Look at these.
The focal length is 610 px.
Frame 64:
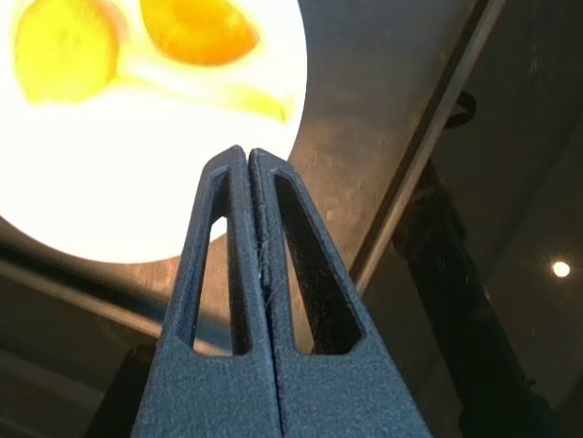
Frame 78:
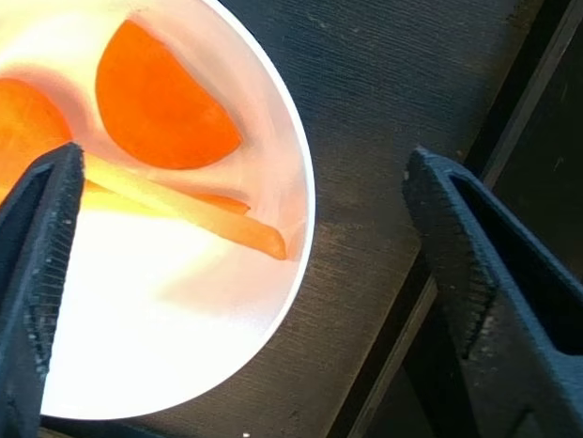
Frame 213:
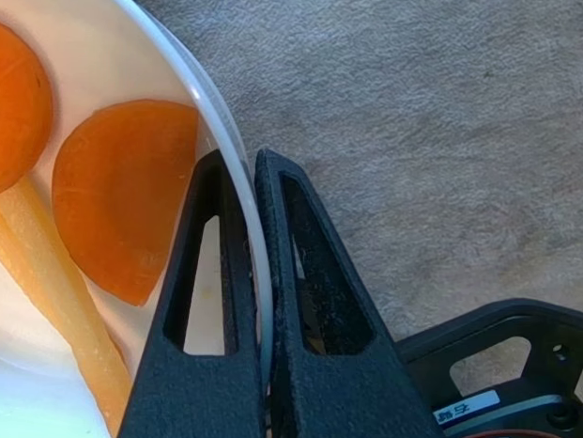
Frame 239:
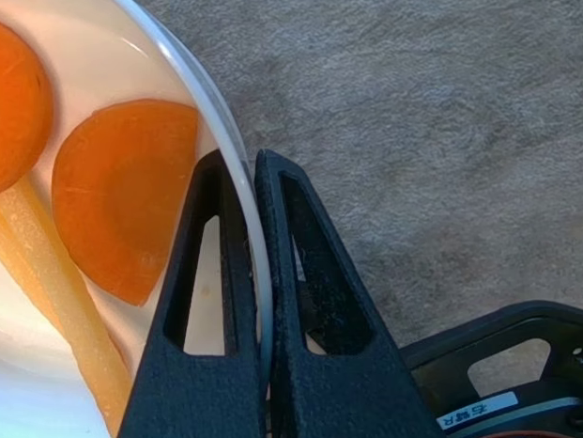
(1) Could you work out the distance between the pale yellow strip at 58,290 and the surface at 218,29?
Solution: 25.8 inches
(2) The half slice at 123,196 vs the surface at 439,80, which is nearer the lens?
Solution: the half slice at 123,196
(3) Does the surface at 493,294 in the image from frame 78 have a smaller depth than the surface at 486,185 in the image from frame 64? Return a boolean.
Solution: true
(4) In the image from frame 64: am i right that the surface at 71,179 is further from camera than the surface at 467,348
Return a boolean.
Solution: false
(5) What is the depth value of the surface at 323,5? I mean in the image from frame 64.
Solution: 8.3 inches
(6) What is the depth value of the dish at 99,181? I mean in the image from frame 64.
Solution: 7.9 inches
